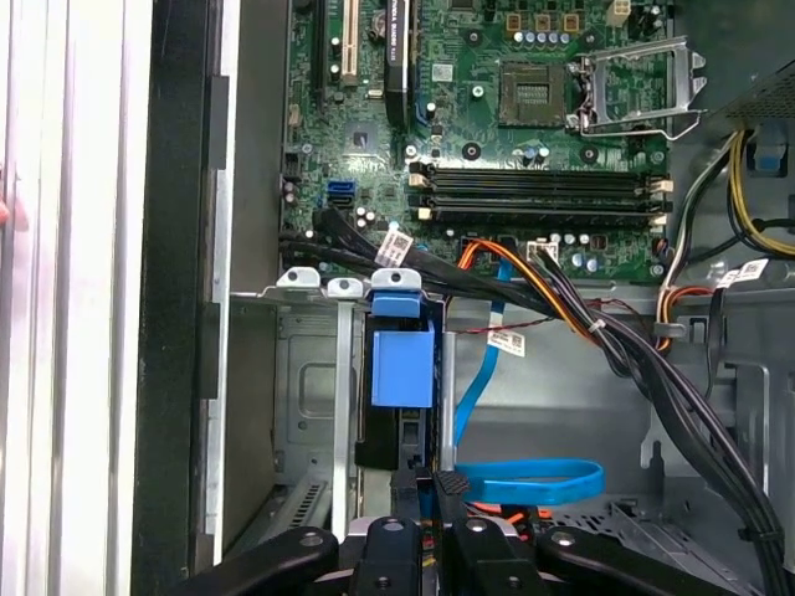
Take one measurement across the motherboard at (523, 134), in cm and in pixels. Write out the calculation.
Real size ≈ 24.4 cm
Edge pixels: (286, 121), (666, 143)
Size in the image = sqrt((666 - 286)^2 + (143 - 121)^2) = 381 px
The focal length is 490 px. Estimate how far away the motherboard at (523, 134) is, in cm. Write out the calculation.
Depth = focal length * real size / size in the image = 490 * 24.4 / 381 = 31.4 cm
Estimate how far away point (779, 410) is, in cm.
21.3
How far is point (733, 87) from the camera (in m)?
0.263
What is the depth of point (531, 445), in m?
0.330
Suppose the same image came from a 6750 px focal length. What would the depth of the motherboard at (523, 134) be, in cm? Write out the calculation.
Depth = focal length * real size / size in the image = 6750 * 24.4 / 381 = 432.3 cm
